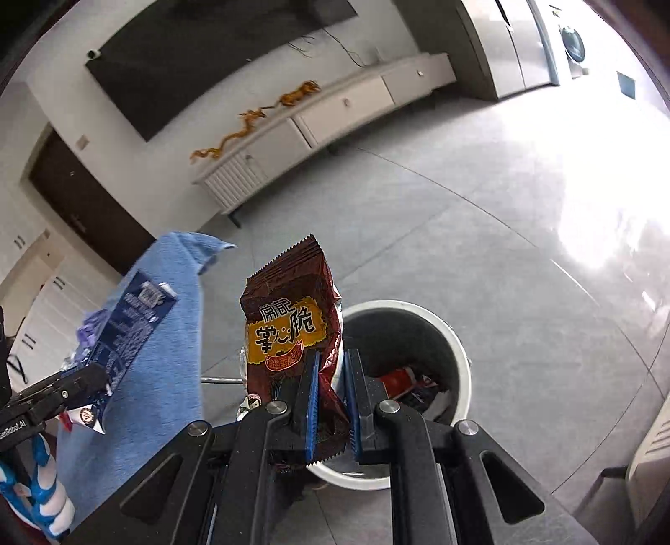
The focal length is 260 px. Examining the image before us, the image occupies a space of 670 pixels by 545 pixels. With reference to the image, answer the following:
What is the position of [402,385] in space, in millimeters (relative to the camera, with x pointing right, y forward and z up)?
(129, 431, -168)

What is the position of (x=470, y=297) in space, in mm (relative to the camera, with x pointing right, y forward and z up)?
(348, 575, -14)

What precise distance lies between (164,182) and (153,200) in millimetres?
156

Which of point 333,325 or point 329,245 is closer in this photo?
point 333,325

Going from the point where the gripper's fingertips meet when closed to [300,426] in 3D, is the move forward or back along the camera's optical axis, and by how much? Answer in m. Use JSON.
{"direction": "back", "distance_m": 0.057}

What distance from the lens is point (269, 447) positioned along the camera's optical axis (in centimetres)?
6.3

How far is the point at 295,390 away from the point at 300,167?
5.618 feet

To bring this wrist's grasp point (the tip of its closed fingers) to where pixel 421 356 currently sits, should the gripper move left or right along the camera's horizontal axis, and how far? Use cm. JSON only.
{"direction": "right", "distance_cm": 14.8}

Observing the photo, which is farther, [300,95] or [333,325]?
[300,95]

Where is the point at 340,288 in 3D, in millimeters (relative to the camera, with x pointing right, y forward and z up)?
(29, 800, 12)

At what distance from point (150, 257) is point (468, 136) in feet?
4.478

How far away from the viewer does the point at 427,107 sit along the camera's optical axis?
4.461 feet

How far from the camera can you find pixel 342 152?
4.638 feet

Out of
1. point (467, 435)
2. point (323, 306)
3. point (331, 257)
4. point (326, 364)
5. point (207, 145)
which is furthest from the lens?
point (207, 145)

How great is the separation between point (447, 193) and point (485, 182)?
15.9cm

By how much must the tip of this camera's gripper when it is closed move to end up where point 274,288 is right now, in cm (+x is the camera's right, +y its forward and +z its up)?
(-3.7, 2.8, 3.9)

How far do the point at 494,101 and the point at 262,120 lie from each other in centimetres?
151.2

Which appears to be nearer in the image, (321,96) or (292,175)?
(321,96)

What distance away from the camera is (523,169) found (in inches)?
27.80

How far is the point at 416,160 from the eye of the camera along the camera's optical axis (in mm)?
1025

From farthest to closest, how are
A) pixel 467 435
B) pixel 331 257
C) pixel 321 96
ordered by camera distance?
pixel 321 96
pixel 331 257
pixel 467 435

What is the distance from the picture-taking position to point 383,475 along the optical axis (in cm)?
25.0

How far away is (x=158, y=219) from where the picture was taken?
4.874 ft

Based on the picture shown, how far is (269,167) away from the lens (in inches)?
51.55

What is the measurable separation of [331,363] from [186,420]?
0.237m

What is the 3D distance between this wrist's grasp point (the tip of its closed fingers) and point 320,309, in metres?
0.031

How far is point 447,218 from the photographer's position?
75.2 cm
